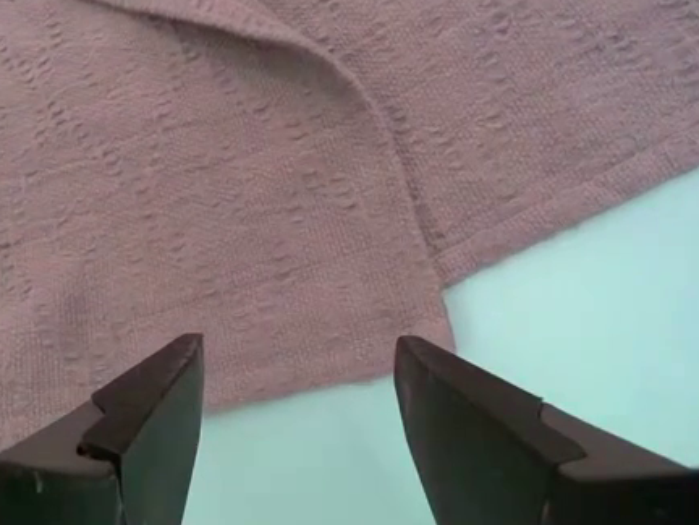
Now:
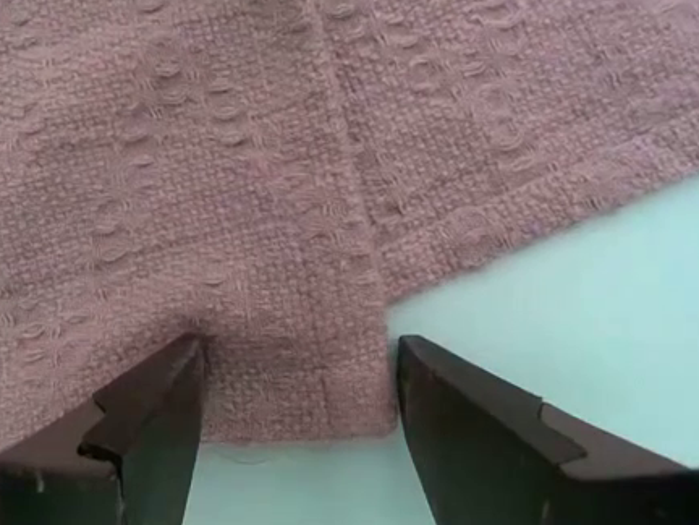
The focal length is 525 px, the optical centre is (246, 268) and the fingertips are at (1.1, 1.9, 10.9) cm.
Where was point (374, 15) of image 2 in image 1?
[421, 128]
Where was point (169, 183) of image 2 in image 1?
[312, 230]
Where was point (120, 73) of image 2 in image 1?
[284, 175]
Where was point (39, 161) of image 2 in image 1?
[243, 222]
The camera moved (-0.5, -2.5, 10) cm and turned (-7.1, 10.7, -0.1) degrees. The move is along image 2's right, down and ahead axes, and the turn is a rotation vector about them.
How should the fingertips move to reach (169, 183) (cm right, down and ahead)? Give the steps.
Match in image 1: (312, 230)
Lens distortion: too large to triangulate
Depth by eye ≈ 11.5 cm
Right of the camera = (x − centre x) × depth / focal length = (169 − 246) × 11.5 / 525 = -1.7 cm
Down from the camera = (y − centre y) × depth / focal length = (183 − 268) × 11.5 / 525 = -1.9 cm
Offset = (right, down, depth) − fingertips = (-1.7, -1.9, 11.5) − (1.1, 1.9, 10.9) = (-2.8, -3.8, 0.6) cm
If I closed now, would that point be between the fingertips? no
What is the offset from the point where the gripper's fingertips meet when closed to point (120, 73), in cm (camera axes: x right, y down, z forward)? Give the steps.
Match in image 1: (284, 175)
Lens distortion: too large to triangulate
Depth by eye ≈ 11.5 cm
Right of the camera = (x − centre x) × depth / focal length = (120 − 246) × 11.5 / 525 = -2.8 cm
Down from the camera = (y − centre y) × depth / focal length = (73 − 268) × 11.5 / 525 = -4.3 cm
Offset = (right, down, depth) − fingertips = (-2.8, -4.3, 11.5) − (1.1, 1.9, 10.9) = (-3.9, -6.2, 0.6) cm
If I closed now, would that point be between the fingertips? no
